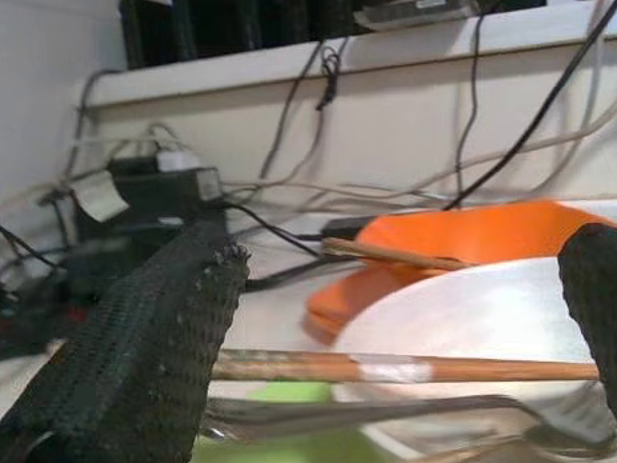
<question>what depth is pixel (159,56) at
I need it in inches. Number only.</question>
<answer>31.4</answer>
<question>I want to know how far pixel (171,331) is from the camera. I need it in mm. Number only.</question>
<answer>72</answer>
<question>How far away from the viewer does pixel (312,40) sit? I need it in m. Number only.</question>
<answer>0.687</answer>
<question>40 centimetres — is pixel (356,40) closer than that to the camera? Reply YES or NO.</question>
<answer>NO</answer>
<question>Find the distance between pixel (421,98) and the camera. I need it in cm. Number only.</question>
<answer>60.5</answer>
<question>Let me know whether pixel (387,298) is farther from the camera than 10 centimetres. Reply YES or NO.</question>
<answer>YES</answer>
